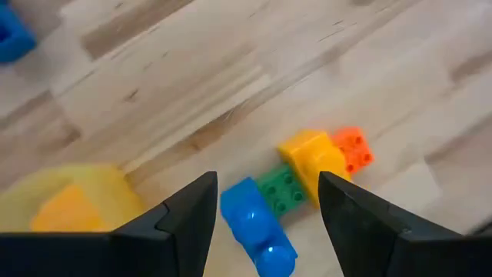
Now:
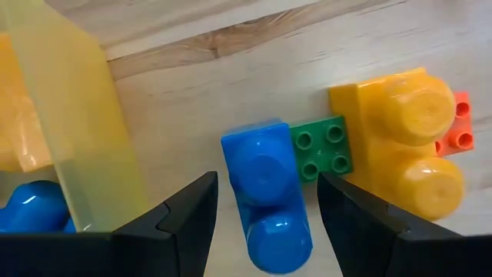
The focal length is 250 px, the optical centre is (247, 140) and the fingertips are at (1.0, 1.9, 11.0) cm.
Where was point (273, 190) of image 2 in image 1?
[261, 232]
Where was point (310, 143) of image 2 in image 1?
[276, 191]
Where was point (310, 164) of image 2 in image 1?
[280, 203]
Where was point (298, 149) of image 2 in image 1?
[270, 197]
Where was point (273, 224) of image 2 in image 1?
[267, 251]
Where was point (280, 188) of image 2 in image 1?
[266, 228]
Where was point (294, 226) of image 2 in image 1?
[280, 248]
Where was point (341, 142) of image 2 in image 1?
[294, 184]
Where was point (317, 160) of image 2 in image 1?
[284, 199]
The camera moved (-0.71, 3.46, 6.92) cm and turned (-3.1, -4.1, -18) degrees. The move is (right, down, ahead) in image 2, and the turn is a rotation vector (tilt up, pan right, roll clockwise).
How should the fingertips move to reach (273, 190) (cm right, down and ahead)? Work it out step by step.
In image 1: (261, 232)
Lens distortion: small
Corrected for the turn = (261, 232) rotated by (3.1, 4.1, 18) degrees = (252, 220)
Parallax in y = 220 - 190 = 30 px
Pixels from centre = 220 - 140 = 80 px
Depth = (focal length * move down - pixels from centre * move ahead) / parallax = (250 * 3.46 - 80 * 6.92) / 30 = (865 - 553.6) / 30 = 311.4 / 30 = 10.4 cm
Right of the camera = (x - centre x) * depth / focal length = (273 - 247) * 10.4 / 250 = 1.1 cm
Down from the camera = (y - centre y) * depth / focal length = (190 - 140) * 10.4 / 250 = 2.1 cm
From the fingertips = (right, down, depth) - fingertips = (1.1, 2.1, 10.4) - (1.0, 1.9, 11.0) = (0.1, 0.2, -0.6) cm
Between the fingers? yes
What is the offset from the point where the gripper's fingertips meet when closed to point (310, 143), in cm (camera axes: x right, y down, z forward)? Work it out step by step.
In image 1: (276, 191)
Lens distortion: small
Corrected for the turn = (276, 191) rotated by (3.1, 4.1, 18) degrees = (278, 187)
Parallax in y = 187 - 143 = 44 px
Pixels from centre = 187 - 140 = 47 px
Depth = (focal length * move down - pixels from centre * move ahead) / parallax = (250 * 3.46 - 47 * 6.92) / 44 = (865 - 325.24) / 44 = 539.76 / 44 = 12.3 cm
Right of the camera = (x - centre x) * depth / focal length = (310 - 247) * 12.3 / 250 = 3.1 cm
Down from the camera = (y - centre y) * depth / focal length = (143 - 140) * 12.3 / 250 = 0.1 cm
From the fingertips = (right, down, depth) - fingertips = (3.1, 0.1, 12.3) - (1.0, 1.9, 11.0) = (2.1, -1.8, 1.3) cm
Between the fingers? no
